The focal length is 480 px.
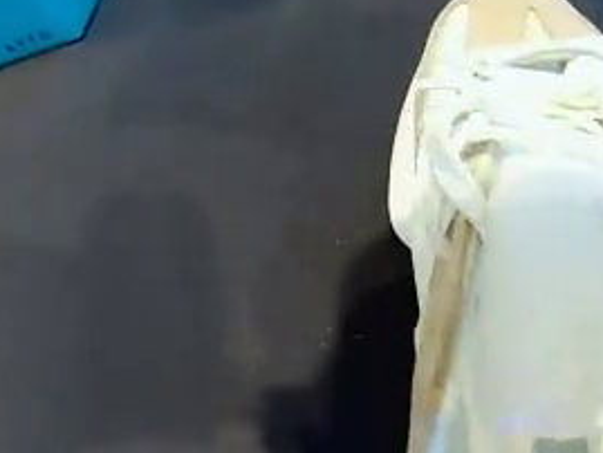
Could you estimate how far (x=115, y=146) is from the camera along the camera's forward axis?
25.3 cm

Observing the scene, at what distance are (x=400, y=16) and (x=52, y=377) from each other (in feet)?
0.872

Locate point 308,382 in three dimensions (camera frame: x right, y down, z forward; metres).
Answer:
(0.001, 0.065, 0.193)

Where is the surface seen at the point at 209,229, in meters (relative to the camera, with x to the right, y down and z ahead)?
(-0.044, 0.001, 0.223)

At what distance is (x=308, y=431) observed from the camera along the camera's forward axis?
187 mm

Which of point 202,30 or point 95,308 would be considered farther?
point 202,30

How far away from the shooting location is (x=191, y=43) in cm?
26.2

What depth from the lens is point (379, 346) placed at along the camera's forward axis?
19.1cm

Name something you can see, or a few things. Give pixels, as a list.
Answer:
- shoe [539,317]

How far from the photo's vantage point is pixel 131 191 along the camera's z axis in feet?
0.792

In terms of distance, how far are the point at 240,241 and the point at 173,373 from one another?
0.068 m

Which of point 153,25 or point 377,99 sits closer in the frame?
point 377,99

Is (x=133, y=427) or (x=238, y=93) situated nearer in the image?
(x=133, y=427)

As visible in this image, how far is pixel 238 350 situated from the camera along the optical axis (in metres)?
0.204

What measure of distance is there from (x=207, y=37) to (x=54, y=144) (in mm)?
113

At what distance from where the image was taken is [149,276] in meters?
0.225

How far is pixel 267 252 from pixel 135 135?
0.108m

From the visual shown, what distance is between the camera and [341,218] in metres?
0.210
